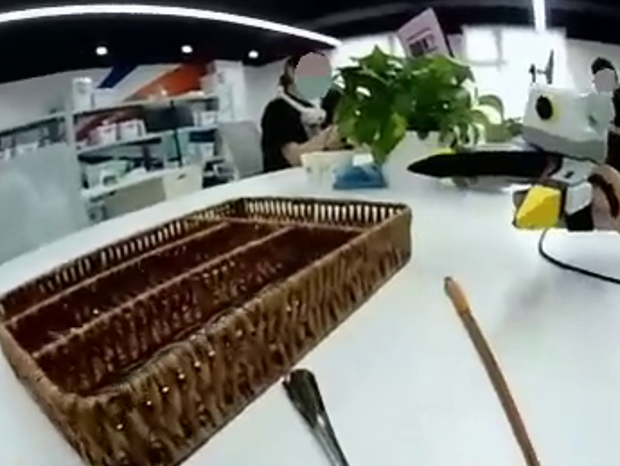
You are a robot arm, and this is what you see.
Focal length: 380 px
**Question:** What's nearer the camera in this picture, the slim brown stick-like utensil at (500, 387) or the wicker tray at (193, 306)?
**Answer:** slim brown stick-like utensil

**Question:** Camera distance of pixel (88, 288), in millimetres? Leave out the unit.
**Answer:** 265

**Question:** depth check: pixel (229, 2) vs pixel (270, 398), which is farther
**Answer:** pixel (229, 2)

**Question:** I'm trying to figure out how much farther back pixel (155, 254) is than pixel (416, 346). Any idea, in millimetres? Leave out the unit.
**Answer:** 99

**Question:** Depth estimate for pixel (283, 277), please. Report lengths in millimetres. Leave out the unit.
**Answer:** 336

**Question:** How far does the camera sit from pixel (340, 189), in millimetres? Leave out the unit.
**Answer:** 842

